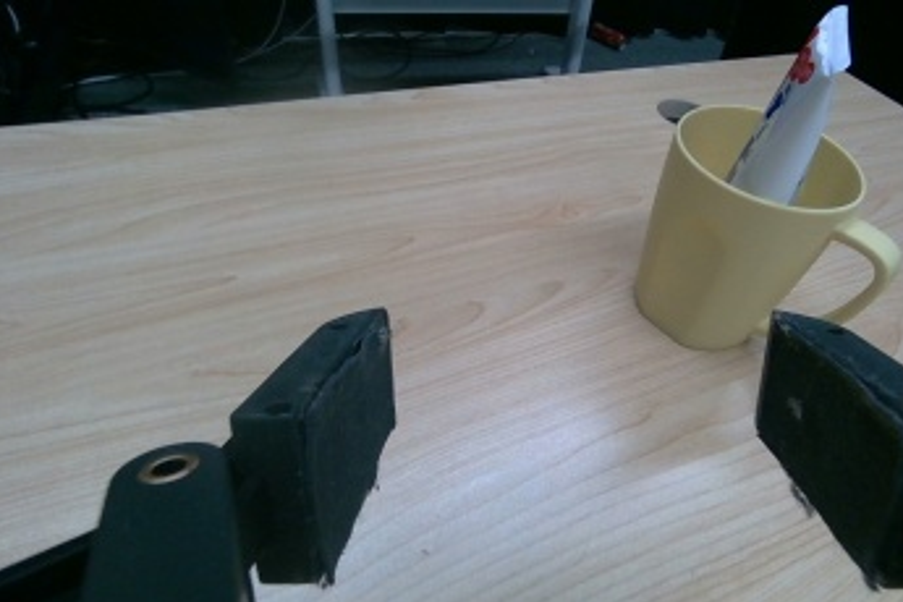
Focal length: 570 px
Swinging the camera right or left: which one points it more away from the packet at pixel <770, 163>?
Left.
In a left-to-right mirrored copy of this picture, which half holds the cup: left or right?
Left.
